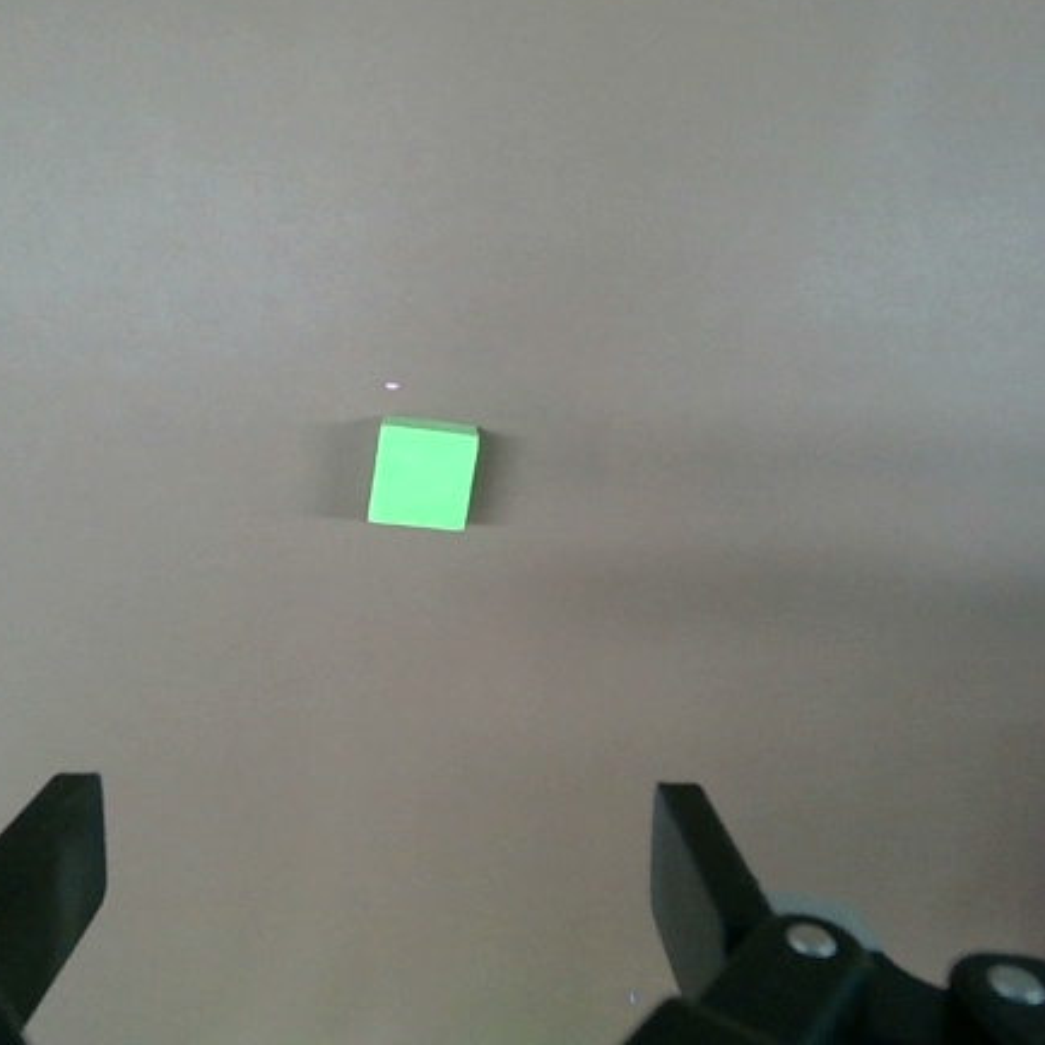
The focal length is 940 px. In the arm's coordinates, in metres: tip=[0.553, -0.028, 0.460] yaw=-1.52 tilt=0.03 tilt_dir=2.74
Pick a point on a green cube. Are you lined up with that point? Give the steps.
Green cube: at (422, 480)
Going straight down, the gripper lands at: (431, 501)
Gap right in the picture ≈ -0.005 m
Gap up in the picture ≈ 0.013 m
Picture right, in the arm's axes = (cos(yaw), sin(yaw)) = (cos(-1.52), sin(-1.52)) = (0.051, -0.999)
Picture up, in the arm's axes = (-sin(yaw), cos(yaw)) = (0.999, 0.051)
Move = gap right × picture right + gap up × picture up = -0.005 × (0.051, -0.999) + 0.013 × (0.999, 0.051) = (0.013, 0.006) m
Target = tip + move = (0.553, -0.028) + (0.013, 0.006) = (0.566, -0.022) m
Length of the move = √(0.013² + 0.006²) = 0.014 m
Lined up (within 0.02 m)? 0.014 < 0.02, so yes
